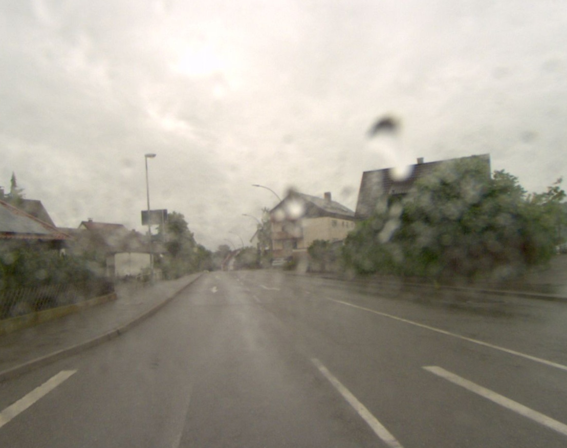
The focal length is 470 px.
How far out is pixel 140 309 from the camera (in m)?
13.6

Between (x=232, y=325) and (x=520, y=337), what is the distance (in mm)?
5869

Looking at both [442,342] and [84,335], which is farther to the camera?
[84,335]

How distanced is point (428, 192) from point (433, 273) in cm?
405

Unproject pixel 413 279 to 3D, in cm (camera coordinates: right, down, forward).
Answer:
(632, 288, 2436)

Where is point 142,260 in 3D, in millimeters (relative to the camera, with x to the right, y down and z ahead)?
(-11620, 2982, 36494)

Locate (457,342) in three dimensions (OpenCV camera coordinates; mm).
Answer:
(3024, 2148, 8656)

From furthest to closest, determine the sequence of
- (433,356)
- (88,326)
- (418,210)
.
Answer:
(418,210) → (88,326) → (433,356)

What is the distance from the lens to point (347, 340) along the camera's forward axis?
9053 mm

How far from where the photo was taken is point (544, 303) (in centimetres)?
1422

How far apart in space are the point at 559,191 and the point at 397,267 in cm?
2419

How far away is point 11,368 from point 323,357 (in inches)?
192

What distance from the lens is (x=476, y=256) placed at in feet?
72.8

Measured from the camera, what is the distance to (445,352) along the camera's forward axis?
8050mm

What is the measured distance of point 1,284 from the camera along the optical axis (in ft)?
30.0

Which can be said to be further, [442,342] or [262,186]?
[262,186]

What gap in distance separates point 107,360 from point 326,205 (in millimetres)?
65740

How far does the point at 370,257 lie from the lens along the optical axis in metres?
29.2

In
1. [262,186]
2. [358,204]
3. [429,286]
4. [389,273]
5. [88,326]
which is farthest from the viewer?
[262,186]

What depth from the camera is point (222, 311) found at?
1379cm

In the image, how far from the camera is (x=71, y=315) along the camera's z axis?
38.4 ft

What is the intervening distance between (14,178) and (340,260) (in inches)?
1235

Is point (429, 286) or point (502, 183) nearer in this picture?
point (429, 286)
